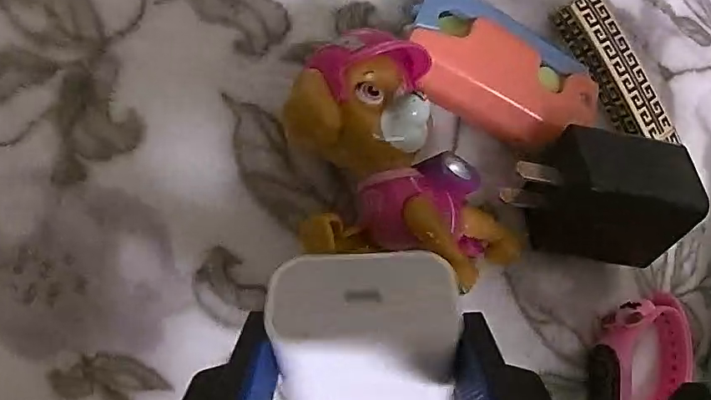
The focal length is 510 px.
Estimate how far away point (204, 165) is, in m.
0.144
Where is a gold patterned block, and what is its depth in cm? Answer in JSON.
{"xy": [587, 26], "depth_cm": 17.2}
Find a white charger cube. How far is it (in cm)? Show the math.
Position in the image: (365, 331)
Edge pixels: (274, 350), (457, 342)
Size in the image = sqrt((457 - 274)^2 + (350 - 342)^2) = 183 px
Actual size: about 3.8 cm
Distance from the camera = focal length * actual size / size in the image = 510 * 3.8 / 183 = 10.6 cm
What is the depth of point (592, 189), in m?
0.135
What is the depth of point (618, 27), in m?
0.176
